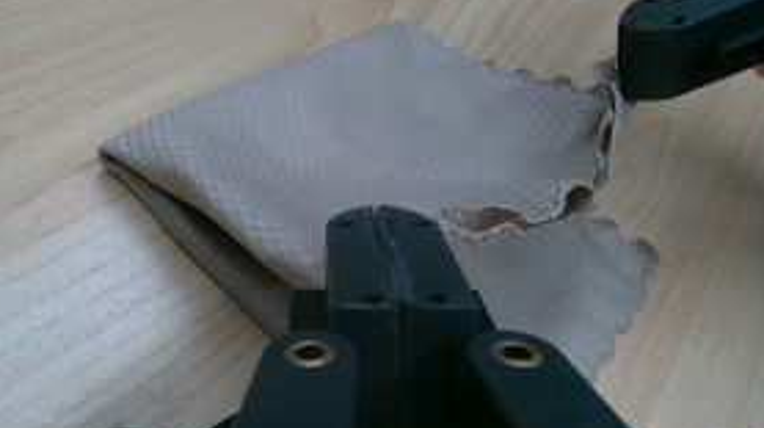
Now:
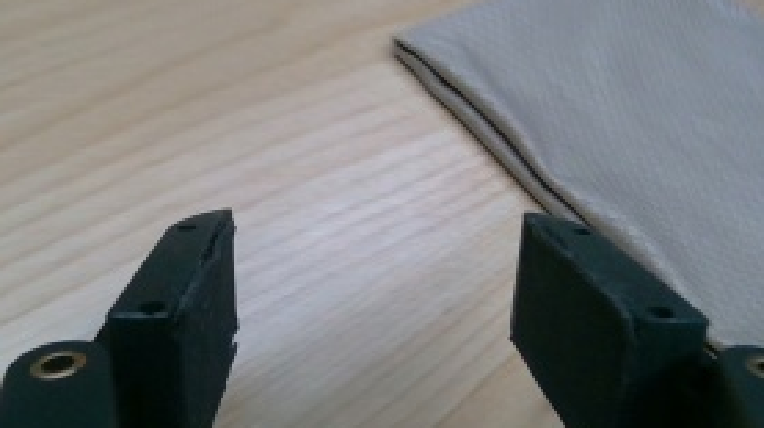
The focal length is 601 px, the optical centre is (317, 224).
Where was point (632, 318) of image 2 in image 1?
on the gripper
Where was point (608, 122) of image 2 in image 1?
hidden
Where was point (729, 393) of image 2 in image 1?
on the gripper
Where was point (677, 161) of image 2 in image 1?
hidden
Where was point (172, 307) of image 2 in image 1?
on the gripper
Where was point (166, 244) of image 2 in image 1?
on the gripper
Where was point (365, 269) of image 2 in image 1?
out of view
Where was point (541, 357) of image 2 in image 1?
on the gripper
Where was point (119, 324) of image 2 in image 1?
on the gripper
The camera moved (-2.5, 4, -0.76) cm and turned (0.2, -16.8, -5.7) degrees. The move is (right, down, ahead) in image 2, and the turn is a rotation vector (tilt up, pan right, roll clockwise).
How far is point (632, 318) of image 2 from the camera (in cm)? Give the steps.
Match in image 1: it moves with the camera, so can't triangulate
Depth ≈ 6.8 cm
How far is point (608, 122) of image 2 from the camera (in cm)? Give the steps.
Match in image 1: hidden, so can't triangulate
Depth ≈ 17.0 cm
